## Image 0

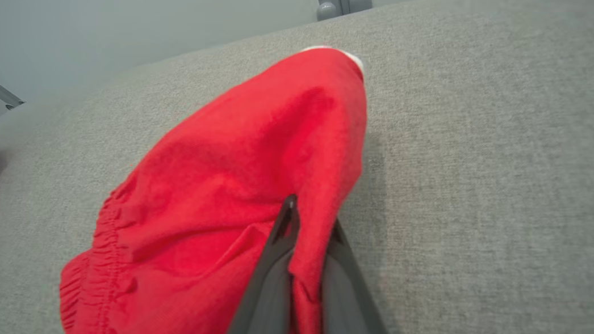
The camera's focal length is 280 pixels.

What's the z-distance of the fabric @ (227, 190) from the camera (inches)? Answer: 5.3
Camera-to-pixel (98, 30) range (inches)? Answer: 22.1
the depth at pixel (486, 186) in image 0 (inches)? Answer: 4.9
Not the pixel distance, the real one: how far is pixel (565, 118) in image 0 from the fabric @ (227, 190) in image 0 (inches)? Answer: 6.6
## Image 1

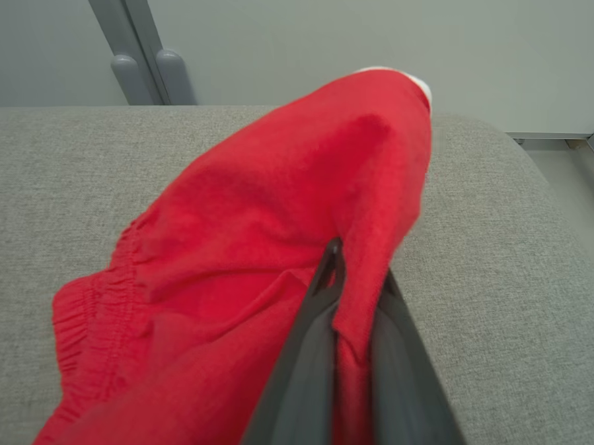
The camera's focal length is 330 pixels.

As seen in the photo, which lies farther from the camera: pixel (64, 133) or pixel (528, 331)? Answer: pixel (64, 133)
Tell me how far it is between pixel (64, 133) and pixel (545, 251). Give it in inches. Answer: 12.4
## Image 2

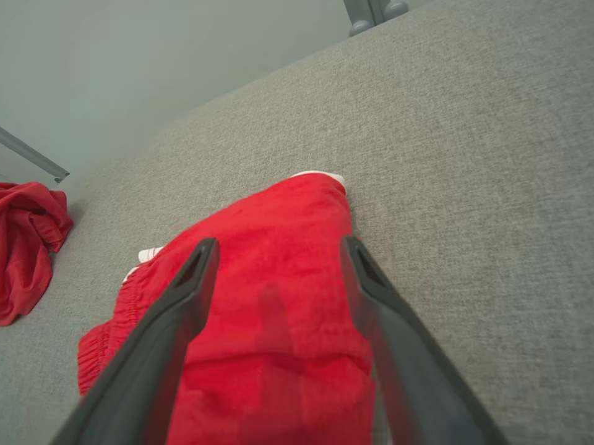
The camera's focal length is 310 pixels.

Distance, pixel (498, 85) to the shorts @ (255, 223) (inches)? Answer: 5.9
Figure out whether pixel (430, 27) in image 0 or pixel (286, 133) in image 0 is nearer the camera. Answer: pixel (286, 133) in image 0
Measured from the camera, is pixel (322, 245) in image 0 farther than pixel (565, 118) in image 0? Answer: no
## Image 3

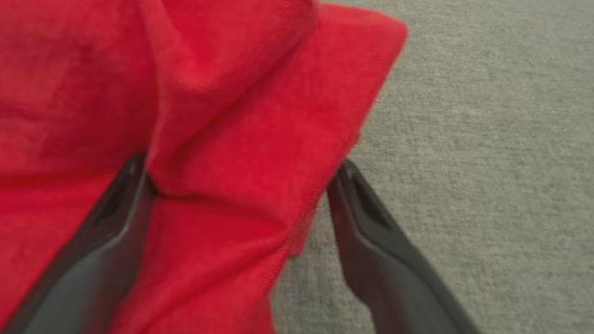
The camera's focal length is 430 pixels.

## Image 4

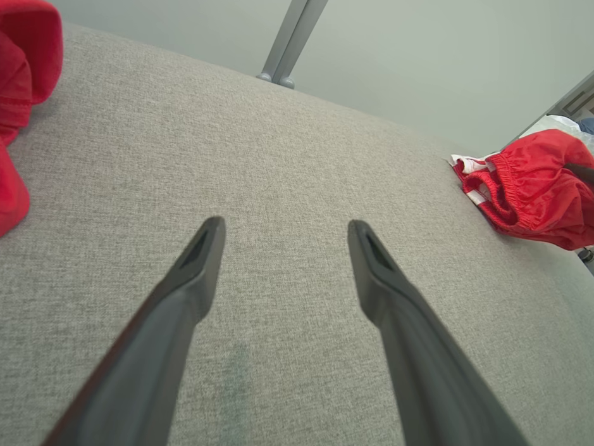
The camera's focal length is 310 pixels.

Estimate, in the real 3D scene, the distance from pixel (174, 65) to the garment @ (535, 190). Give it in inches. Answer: 16.2
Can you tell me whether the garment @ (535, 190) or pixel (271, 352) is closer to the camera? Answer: pixel (271, 352)
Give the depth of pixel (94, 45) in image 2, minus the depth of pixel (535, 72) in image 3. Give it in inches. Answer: 14.5
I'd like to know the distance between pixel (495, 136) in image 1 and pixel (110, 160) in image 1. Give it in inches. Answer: 10.9
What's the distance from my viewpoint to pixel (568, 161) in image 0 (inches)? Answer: 4.8
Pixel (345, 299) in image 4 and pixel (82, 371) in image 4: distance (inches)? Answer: 5.7
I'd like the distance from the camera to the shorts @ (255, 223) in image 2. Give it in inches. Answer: 6.2
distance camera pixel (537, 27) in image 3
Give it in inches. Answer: 6.9
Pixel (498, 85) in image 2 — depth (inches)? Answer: 6.7
